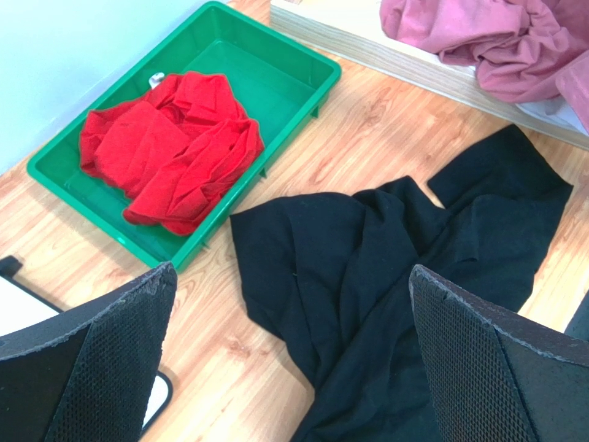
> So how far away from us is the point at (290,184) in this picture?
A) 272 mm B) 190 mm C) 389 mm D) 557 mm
D
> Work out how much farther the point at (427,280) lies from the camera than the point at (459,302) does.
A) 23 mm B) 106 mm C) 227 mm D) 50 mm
A
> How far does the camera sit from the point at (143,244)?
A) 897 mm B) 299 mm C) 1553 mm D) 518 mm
D
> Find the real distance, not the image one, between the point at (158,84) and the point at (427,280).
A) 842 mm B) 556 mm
B
